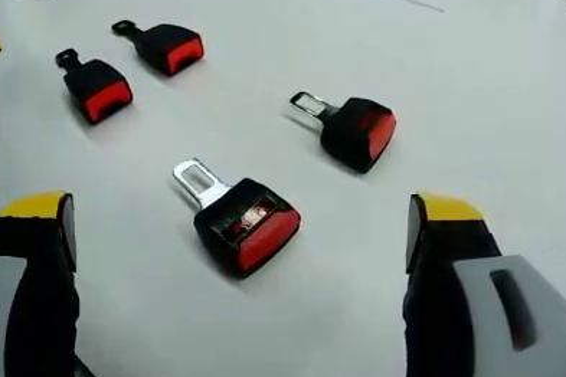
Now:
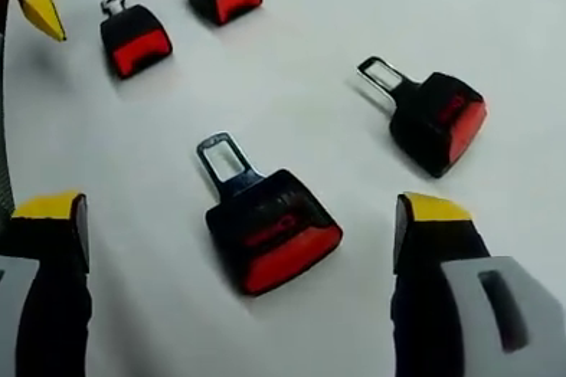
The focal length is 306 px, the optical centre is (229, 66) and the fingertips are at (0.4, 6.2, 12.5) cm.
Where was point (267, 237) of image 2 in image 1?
[246, 225]
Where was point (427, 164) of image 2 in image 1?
[353, 164]
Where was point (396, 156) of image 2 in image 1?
[327, 161]
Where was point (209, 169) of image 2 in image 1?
[185, 187]
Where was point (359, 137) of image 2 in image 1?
[297, 151]
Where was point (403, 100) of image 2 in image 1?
[328, 120]
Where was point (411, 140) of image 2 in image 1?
[338, 148]
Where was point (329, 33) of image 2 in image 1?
[262, 77]
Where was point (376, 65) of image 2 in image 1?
[304, 98]
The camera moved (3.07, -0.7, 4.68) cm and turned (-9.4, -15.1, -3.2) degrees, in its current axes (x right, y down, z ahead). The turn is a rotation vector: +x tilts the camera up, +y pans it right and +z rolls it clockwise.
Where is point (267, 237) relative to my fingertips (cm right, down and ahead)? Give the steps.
Same point in image 1: (246, 225)
Lens distortion: large, but it mostly cancels out here
Corrected for the turn = (246, 225) rotated by (9.4, 15.1, 3.2) degrees = (318, 174)
Parallax in y = 174 - 237 = -63 px
Pixels from centre = 174 - 66 = 108 px
Depth = (focal length * move down - pixels from centre * move ahead) / parallax = (306 * (-0.7) - 108 * 4.68) / (-63) = (-214.2 - 505.44) / (-63) = -719.64 / (-63) = 11.4 cm
Right of the camera: about 1.6 cm
Down from the camera: about 7.3 cm
From the fingertips = (right, down, depth) - fingertips = (1.6, 7.3, 11.4) - (0.4, 6.2, 12.5) = (1.2, 1.1, -1.1) cm
Would closing now pinch that exact spot? maybe
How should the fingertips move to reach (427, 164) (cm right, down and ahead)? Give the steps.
Same point in image 1: (353, 164)
Lens distortion: too large to triangulate
Estimated depth: about 13.6 cm
Right of the camera: about 10.9 cm
Down from the camera: about 5.4 cm
From the fingertips = (right, down, depth) - fingertips = (10.9, 5.4, 13.6) - (0.4, 6.2, 12.5) = (10.5, -0.8, 1.1) cm
Would closing now pinch that exact spot? no
